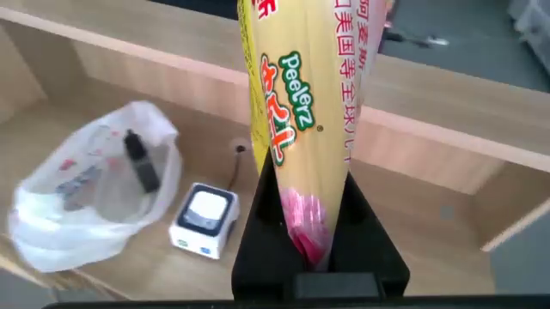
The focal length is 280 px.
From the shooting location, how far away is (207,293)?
470mm

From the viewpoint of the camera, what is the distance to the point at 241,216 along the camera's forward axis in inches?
23.23

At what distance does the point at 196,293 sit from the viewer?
469mm

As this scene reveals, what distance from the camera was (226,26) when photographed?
22.17 inches
